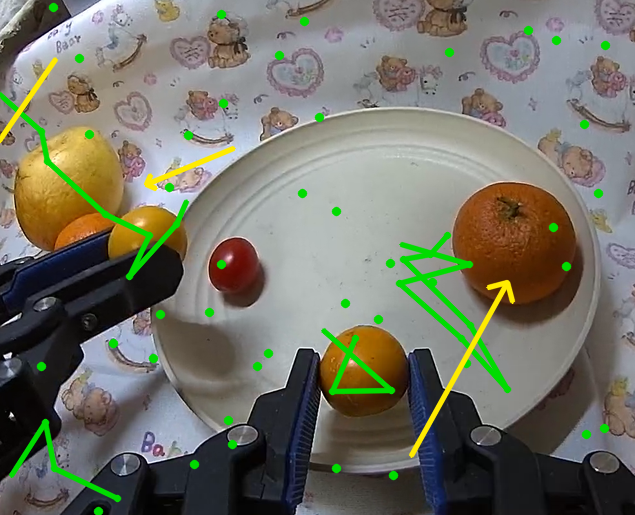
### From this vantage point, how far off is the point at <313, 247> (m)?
Approximately 0.193 m.

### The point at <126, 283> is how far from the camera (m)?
Approximately 0.109 m.

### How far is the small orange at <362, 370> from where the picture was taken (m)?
Maybe 0.108 m.

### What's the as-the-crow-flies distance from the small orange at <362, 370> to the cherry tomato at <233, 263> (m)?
Roughly 0.090 m.

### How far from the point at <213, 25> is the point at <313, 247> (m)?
My estimate is 0.151 m.

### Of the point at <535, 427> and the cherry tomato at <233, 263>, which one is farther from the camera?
The more distant is the cherry tomato at <233, 263>.

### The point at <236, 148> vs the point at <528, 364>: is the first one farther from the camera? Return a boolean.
True

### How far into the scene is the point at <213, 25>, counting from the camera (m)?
That's 0.207 m.

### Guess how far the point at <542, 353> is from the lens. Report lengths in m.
0.120 m.

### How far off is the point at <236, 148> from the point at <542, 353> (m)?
0.230 m

